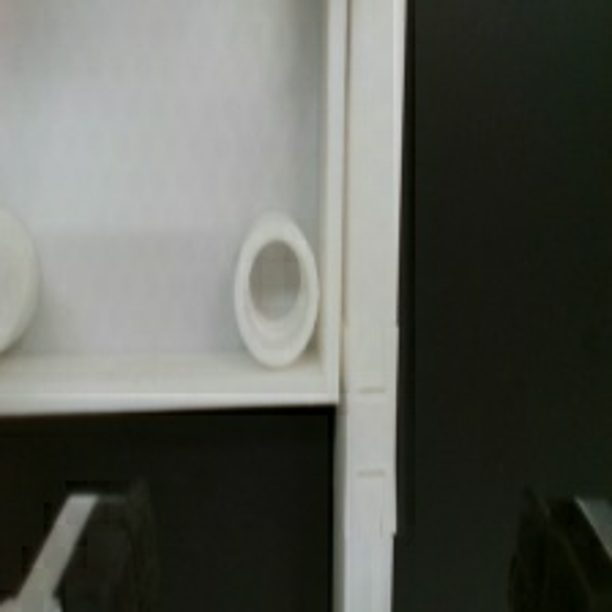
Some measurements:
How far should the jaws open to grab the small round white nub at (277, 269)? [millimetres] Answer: around 32 mm
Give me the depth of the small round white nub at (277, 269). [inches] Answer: around 7.5 in
